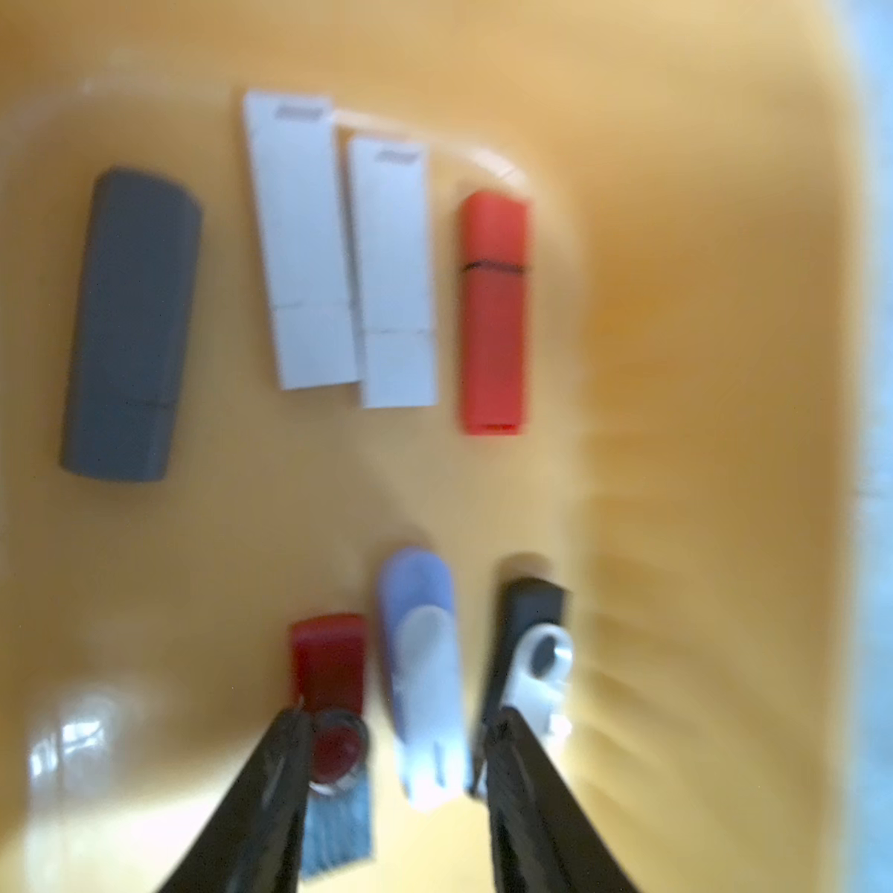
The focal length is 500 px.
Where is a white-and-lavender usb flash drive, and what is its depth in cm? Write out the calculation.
Position in the image: (421, 658)
Endpoints: (410, 549), (441, 804)
Apparent size = √((441 - 410)² + (804 - 549)²) = 257 px
Actual size ≈ 5.8 cm
Distance = focal length · actual size / apparent size = 500 · 5.8 / 257 = 11.3 cm
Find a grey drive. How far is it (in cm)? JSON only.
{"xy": [132, 325], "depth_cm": 9.3}
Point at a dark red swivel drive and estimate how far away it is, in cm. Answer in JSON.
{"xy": [330, 664], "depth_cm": 11.2}
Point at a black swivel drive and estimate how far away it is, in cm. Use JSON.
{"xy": [527, 626], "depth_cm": 12.7}
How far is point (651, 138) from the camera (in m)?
0.10
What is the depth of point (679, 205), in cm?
10.5
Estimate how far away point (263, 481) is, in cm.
11.0
